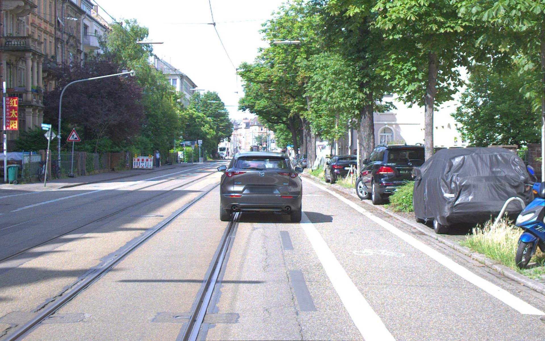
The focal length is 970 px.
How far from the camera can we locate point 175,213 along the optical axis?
23.6 meters

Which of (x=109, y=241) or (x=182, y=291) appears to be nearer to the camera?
(x=182, y=291)

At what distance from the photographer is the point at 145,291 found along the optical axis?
1064 centimetres

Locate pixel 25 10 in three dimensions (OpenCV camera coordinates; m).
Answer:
(-17.19, -10.88, 68.04)

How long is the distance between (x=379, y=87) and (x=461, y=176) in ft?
60.9

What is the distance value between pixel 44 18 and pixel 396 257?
6643cm

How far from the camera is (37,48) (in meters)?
66.2

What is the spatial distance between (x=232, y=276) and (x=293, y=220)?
9.82 meters

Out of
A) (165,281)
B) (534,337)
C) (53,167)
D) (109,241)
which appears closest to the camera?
(534,337)

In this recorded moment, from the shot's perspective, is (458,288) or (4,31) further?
(4,31)

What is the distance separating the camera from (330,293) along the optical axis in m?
10.6

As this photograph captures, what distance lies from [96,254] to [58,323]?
18.9ft

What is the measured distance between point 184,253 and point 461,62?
47.3 ft

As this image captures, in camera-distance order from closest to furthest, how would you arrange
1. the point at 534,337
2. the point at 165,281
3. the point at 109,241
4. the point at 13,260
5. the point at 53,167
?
the point at 534,337 → the point at 165,281 → the point at 13,260 → the point at 109,241 → the point at 53,167

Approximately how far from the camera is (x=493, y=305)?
10389mm

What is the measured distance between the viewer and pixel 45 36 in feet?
253

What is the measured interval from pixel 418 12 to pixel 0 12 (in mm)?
46794

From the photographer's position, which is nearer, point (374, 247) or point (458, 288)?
point (458, 288)

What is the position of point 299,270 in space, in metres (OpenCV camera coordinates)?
(0.38, 1.33, 12.70)

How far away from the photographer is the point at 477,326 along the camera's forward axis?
9049 millimetres

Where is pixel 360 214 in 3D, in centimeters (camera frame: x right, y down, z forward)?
(222, 118, 2408)

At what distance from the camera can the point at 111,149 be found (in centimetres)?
7117

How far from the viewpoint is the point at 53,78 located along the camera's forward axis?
260ft
